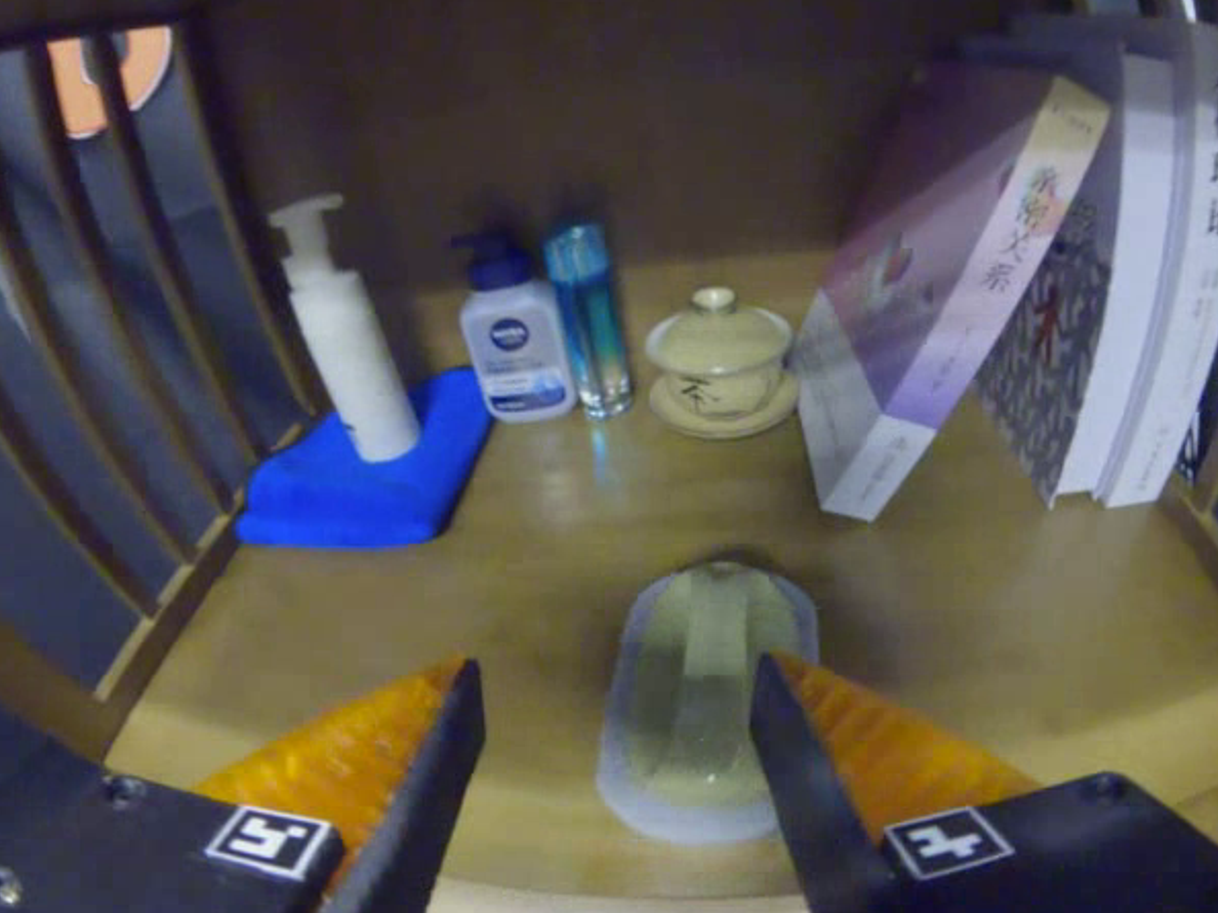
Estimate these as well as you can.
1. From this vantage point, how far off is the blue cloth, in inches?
13.2
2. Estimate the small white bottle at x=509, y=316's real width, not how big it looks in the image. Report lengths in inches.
2.3
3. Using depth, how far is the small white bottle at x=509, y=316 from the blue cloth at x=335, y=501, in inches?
6.1
